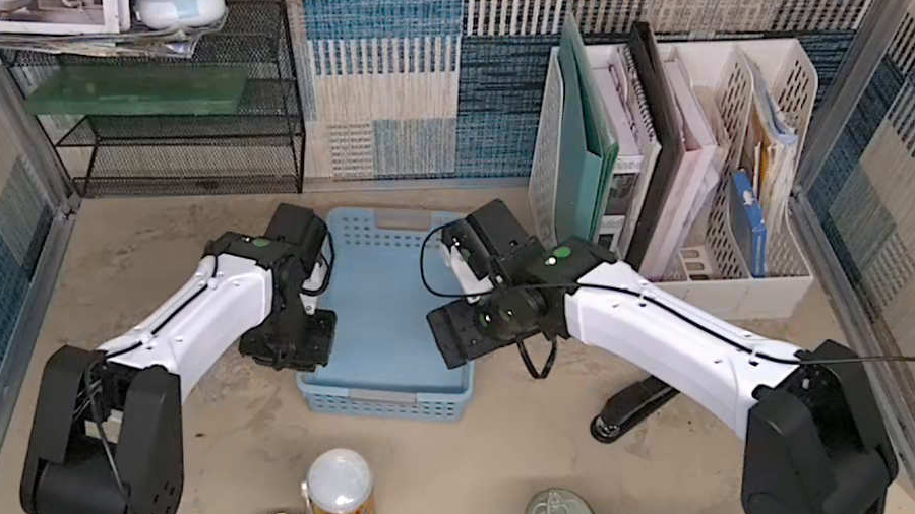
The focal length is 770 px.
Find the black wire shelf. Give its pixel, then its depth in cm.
(190, 100), 95.7 cm
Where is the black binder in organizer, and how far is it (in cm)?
(647, 50), 93.9 cm
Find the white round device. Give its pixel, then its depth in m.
(167, 3), 0.878 m
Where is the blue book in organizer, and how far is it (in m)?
(742, 184), 0.976 m
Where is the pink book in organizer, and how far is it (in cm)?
(685, 221), 99.1 cm
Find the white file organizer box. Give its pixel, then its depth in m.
(694, 153), 0.838 m
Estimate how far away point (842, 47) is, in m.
1.09
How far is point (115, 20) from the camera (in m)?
0.83
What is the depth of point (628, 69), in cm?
96.1
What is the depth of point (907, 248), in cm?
102.7
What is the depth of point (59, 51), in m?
0.81
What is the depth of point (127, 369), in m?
0.54
